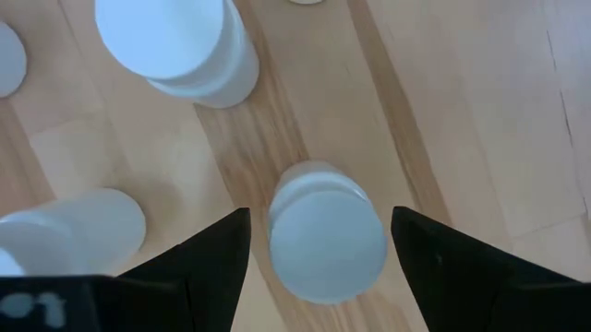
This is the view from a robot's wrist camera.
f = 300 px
Input: A point further along the ray from the bottle @ (177, 41) past the white cap @ (327, 243) lies on which side of the white cap @ (327, 243), left or right?
Output: right
Input: After mirroring the image horizontally, which of the two has the larger x coordinate, the bottle @ (177, 41) or the white cap @ (327, 243)?
Output: the bottle
Input: Printing this photo line by line beginning at the top, would the white cap @ (327, 243) start printing earlier than the bottle @ (177, 41)?
Output: no
